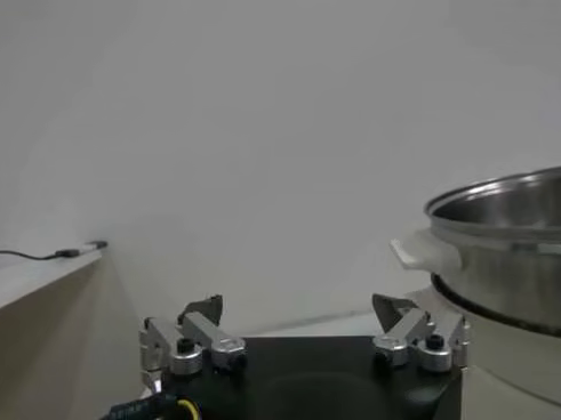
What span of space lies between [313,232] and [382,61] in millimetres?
307

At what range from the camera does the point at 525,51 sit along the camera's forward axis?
604 millimetres

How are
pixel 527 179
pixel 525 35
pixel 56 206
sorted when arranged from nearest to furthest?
pixel 527 179 < pixel 525 35 < pixel 56 206

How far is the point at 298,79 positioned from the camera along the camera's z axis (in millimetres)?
628

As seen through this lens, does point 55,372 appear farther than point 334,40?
Yes

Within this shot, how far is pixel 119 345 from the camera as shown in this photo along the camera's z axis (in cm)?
71.1

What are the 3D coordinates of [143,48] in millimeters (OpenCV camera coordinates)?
(-233, -274, 634)

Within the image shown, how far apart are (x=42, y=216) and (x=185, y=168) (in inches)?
11.18

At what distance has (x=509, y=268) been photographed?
10.16 inches

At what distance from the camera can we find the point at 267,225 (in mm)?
665

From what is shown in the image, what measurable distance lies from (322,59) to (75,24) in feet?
1.39

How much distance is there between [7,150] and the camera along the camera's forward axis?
668mm

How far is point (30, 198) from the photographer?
0.68 meters

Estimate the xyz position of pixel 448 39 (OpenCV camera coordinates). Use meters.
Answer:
(0.272, -0.276, 0.607)

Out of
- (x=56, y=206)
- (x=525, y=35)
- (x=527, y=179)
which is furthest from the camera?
(x=56, y=206)

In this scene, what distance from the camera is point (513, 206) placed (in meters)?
0.43

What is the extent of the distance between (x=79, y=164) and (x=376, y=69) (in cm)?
54.1

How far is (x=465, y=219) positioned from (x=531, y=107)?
1.101 ft

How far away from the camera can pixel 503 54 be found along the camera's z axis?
60.6cm

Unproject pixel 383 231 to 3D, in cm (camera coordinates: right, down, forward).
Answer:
(18.0, 3.7, 65.8)

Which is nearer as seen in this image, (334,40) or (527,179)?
(527,179)

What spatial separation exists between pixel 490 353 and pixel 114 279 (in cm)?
62.0

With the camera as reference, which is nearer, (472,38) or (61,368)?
(472,38)
